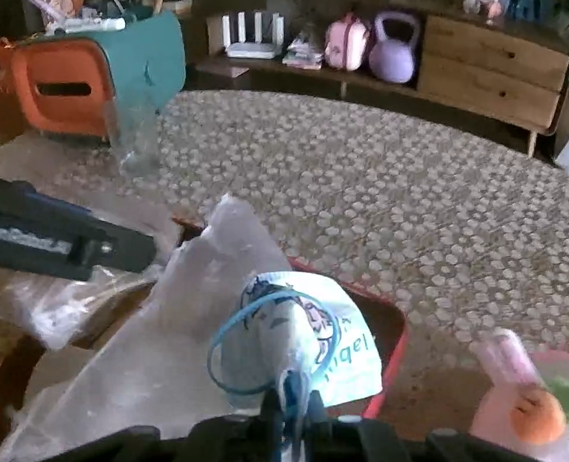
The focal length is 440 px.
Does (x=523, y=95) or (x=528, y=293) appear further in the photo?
(x=523, y=95)

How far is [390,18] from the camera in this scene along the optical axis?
1.40 metres

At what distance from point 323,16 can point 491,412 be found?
67.14 inches

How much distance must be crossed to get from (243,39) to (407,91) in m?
0.73

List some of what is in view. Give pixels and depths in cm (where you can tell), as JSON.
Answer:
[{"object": "crumpled clear plastic bag", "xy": [163, 343]}, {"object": "printed face mask", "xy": [333, 331], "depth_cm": 15.2}]

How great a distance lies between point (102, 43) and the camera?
0.40 meters

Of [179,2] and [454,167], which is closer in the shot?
[454,167]

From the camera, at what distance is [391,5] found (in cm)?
135.8

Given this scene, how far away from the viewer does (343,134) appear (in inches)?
19.88

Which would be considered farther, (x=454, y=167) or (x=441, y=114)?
(x=441, y=114)

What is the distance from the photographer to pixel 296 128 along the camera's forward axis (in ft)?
1.69

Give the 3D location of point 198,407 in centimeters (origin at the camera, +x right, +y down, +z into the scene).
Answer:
(-3.3, 6.5, 15.2)

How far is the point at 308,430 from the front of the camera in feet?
0.32

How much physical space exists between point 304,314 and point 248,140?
37.4 centimetres

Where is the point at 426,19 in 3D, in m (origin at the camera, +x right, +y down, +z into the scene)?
(0.461, -0.724, 1.295)

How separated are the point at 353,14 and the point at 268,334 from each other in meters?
1.60

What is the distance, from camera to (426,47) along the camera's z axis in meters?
1.35

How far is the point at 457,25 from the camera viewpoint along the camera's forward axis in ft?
4.11
